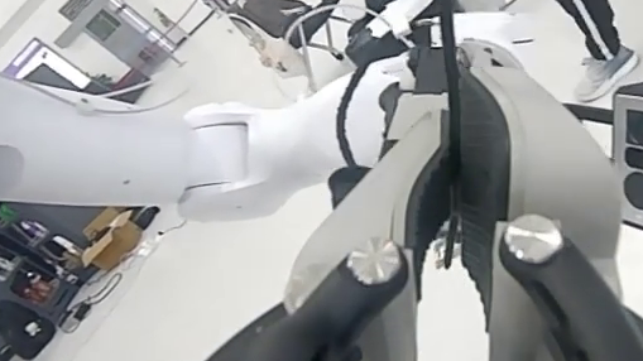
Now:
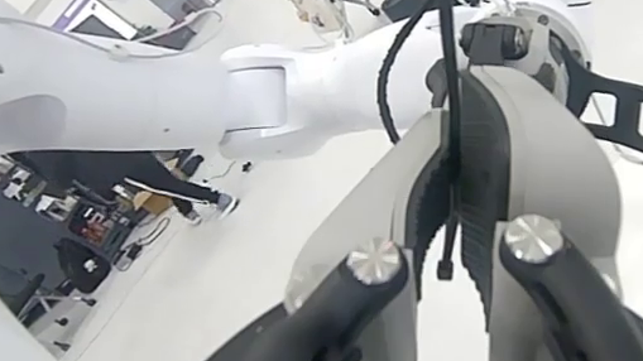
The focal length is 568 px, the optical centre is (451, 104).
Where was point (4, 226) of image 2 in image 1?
out of view
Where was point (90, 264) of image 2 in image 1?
[32, 327]
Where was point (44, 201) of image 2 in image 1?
out of view
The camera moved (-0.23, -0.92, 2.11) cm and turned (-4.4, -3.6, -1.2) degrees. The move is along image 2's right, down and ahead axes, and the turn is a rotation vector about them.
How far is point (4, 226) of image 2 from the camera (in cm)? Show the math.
Match in image 1: out of view, so can't triangulate
Depth by eye ≈ 399.1 cm
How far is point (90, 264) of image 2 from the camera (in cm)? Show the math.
Match in image 1: (32, 327)
Lens distortion: small
Corrected for the turn = (32, 327) rotated by (4.4, 3.6, 1.2) degrees = (91, 262)
Parallax in y = 262 - 264 = -2 px, too small to triangulate
Depth by eye ≈ 431.4 cm
